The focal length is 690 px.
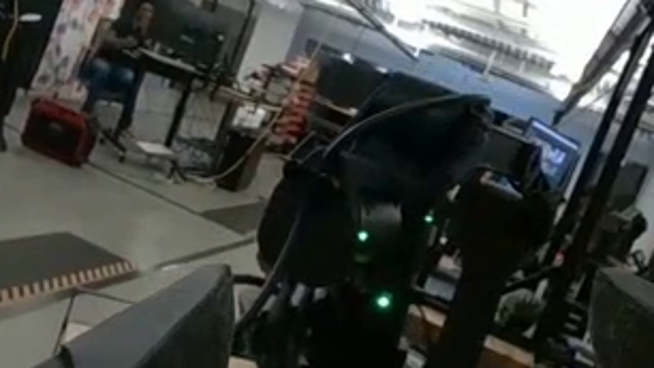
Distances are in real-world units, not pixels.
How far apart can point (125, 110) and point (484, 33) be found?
10.133 feet

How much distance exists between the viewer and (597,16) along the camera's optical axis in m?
5.414

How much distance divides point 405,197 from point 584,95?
529.4cm

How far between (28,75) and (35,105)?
1.075 ft

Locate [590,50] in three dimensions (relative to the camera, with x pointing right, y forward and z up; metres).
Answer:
(2.141, 5.485, 1.082)

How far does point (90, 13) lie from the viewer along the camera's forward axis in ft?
18.443

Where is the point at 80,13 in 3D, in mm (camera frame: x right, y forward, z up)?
(-1936, 5543, 1340)

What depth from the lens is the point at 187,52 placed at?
5.856 metres

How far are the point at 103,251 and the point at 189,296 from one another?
3.950 meters

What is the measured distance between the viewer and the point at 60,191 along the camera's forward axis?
14.989 ft

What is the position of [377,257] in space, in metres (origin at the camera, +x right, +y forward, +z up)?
(0.030, 0.411, -0.044)

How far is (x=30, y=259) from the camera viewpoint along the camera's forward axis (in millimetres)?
3404

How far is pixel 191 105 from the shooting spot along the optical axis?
6170 millimetres

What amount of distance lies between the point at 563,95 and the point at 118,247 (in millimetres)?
3623

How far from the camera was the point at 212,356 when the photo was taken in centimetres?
9.4

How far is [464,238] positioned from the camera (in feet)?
1.488

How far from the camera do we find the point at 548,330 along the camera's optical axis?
171.2cm

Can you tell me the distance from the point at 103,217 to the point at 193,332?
4537 mm
